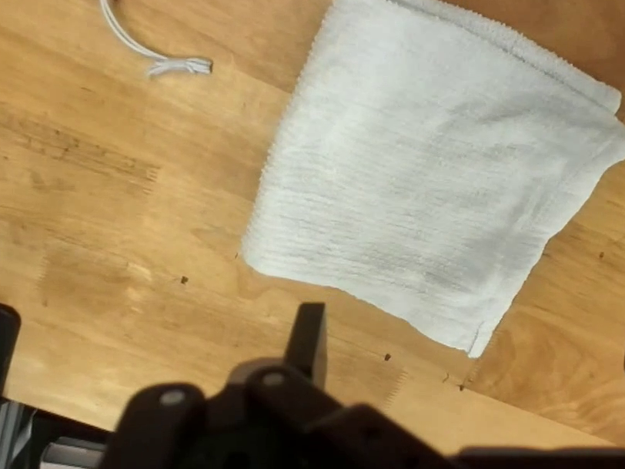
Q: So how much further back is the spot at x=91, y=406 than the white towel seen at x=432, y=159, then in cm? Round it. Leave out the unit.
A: 10
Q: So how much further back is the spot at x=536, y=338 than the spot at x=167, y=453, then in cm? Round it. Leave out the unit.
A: 32
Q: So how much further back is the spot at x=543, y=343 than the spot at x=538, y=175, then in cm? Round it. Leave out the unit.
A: 6
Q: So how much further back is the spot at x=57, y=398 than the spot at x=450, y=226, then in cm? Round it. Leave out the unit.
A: 9
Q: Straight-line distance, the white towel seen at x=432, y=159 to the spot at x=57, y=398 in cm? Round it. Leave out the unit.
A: 34
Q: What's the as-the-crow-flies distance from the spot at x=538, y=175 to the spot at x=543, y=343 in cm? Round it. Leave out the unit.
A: 14
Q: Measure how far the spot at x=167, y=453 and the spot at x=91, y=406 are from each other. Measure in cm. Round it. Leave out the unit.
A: 41
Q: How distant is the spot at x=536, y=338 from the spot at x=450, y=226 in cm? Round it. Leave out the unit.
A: 12
